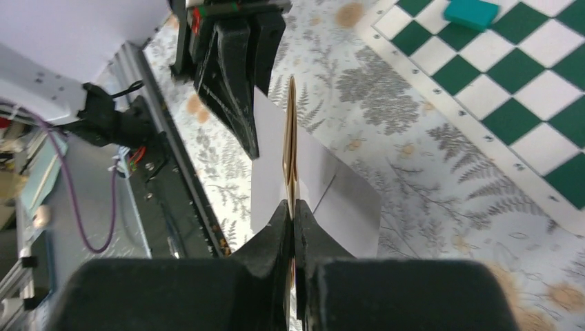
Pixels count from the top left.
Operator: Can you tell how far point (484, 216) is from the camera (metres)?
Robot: Close to 0.281 m.
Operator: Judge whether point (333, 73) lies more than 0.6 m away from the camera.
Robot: Nope.
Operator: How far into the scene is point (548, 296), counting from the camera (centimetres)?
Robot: That's 24.6 cm.
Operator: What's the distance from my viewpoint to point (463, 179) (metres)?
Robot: Its depth is about 0.296 m.
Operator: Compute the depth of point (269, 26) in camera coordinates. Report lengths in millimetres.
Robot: The camera is 208 mm from point (269, 26).
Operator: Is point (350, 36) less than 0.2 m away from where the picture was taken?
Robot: Nope.
